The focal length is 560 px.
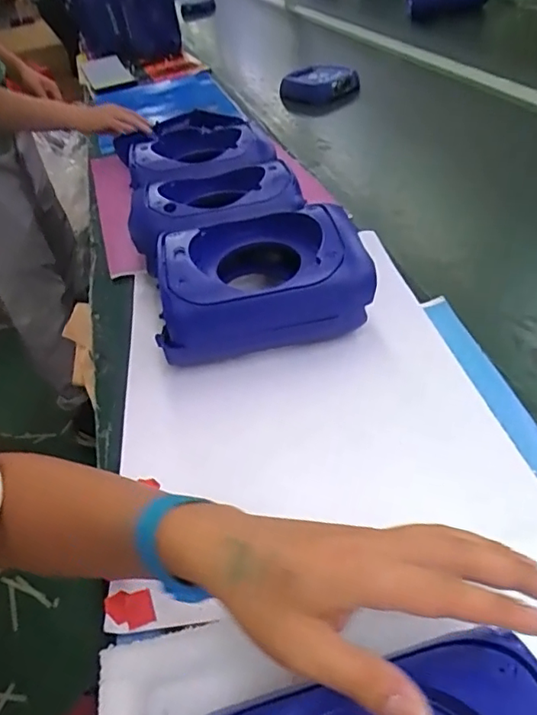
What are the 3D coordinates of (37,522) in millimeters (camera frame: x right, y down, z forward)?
(-167, 119, 404)

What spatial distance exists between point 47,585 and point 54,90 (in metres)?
1.250

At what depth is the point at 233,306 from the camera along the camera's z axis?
568mm

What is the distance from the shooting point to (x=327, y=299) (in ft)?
1.881

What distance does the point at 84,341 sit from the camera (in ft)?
3.719

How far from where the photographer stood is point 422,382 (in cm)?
55.8

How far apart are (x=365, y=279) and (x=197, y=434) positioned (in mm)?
239

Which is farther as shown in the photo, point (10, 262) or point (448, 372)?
point (10, 262)

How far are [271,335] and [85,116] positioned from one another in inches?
36.94

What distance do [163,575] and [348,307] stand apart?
0.335m

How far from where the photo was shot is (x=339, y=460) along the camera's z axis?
559 mm

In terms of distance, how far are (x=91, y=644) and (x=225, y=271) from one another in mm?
998

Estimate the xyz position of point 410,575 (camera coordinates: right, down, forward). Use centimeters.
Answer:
(6.8, 10.4, 26.7)

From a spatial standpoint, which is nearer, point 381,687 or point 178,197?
point 381,687

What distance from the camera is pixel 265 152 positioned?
85.6 cm

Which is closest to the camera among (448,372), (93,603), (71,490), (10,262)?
(71,490)

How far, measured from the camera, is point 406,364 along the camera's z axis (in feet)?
1.890

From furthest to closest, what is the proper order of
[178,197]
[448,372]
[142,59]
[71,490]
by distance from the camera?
[142,59] → [178,197] → [448,372] → [71,490]

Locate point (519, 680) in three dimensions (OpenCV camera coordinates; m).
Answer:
(0.128, 0.165, 0.284)

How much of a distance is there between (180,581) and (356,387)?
0.309 metres

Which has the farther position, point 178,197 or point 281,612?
point 178,197

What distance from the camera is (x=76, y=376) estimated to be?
3.747 feet

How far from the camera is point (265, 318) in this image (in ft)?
1.904
